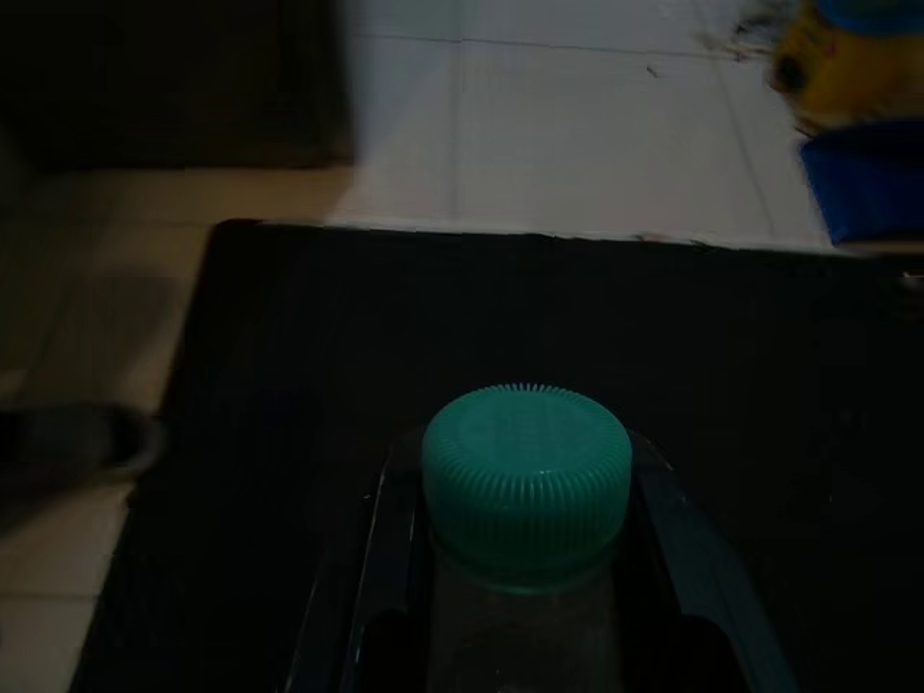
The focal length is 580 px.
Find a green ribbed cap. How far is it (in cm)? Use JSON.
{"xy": [527, 462], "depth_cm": 6.5}
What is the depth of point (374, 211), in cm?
88.7
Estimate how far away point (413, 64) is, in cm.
105.3
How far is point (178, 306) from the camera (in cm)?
80.2
